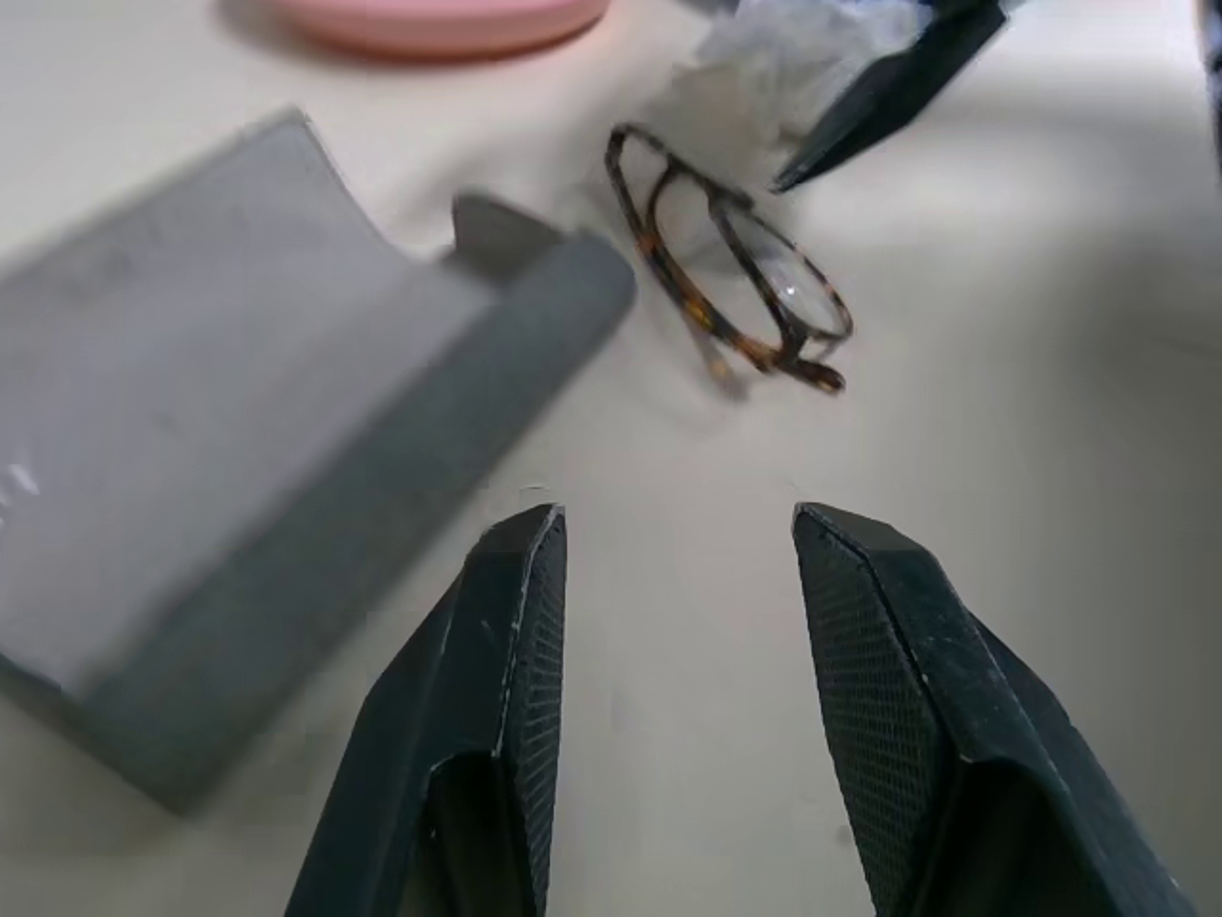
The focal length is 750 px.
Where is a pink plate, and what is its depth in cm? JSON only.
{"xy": [384, 27], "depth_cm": 30.7}
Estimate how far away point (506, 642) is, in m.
0.069
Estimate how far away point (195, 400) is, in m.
0.178
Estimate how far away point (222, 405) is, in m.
0.178
